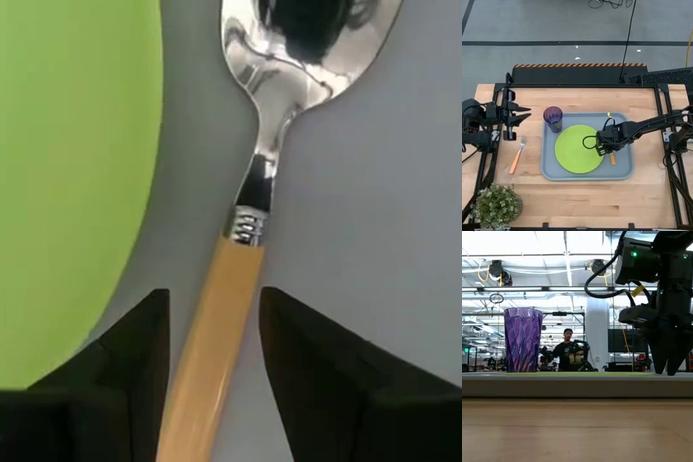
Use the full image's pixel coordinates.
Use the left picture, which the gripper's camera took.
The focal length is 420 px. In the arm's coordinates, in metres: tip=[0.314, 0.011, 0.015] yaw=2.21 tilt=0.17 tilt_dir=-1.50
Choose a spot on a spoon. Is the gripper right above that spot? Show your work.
Spoon: pixel (269, 142)
Where the gripper would land: (214, 287)
Gap right in the image ≈ 0.013 m
Gap up in the image ≈ 0.040 m
Image right, in the arm's axes = (cos(yaw), sin(yaw)) = (cos(2.21), sin(2.21)) = (-0.597, 0.803)
Image up, in the arm's axes = (-sin(yaw), cos(yaw)) = (-0.803, -0.597)
Move = gap right × image right + gap up × image up = 0.013 × (-0.597, 0.803) + 0.040 × (-0.803, -0.597) = (-0.040, -0.013) m
Goal = tip + move = (0.314, 0.011) + (-0.040, -0.013) = (0.274, -0.002) m
Length of the move = √((-0.040)² + (-0.013)²) = 0.042 m
Lined up (within 0.02 m)? 0.042 ≥ 0.02, so no
